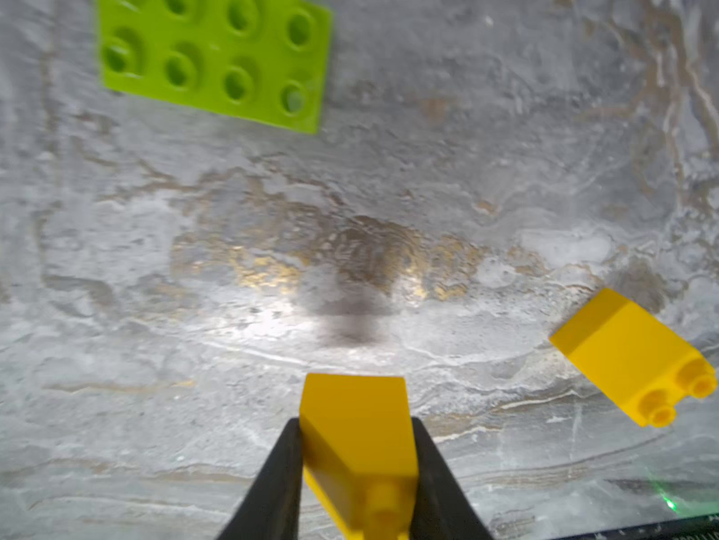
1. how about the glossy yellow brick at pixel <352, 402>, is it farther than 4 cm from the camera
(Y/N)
Y
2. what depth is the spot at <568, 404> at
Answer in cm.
That's 15.5 cm.
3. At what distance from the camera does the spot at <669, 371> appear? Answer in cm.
Around 11.3 cm.
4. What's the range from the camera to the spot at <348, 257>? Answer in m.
Approximately 0.121 m.
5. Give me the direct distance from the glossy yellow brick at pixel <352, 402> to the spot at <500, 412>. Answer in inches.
Estimated: 4.1 in.
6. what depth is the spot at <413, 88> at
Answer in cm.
About 10.2 cm from the camera.
